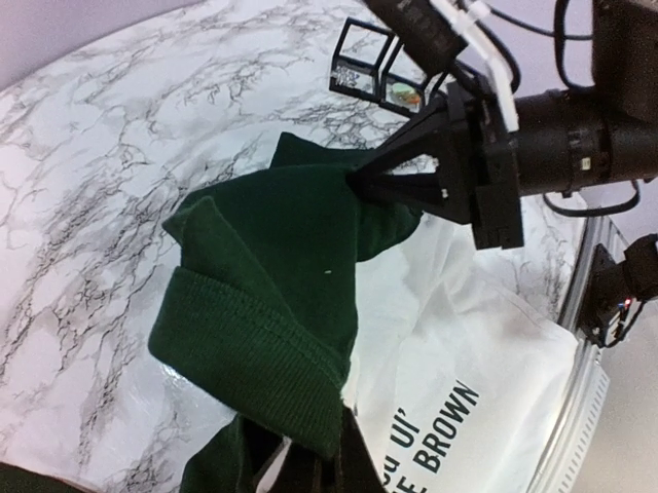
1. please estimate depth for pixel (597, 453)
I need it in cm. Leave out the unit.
32.2
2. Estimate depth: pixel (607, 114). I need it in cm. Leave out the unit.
13.1
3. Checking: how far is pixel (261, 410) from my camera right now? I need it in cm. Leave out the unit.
7.2
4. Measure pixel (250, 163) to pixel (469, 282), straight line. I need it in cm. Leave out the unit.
25.9
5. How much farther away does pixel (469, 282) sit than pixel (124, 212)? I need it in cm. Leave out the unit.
6.7
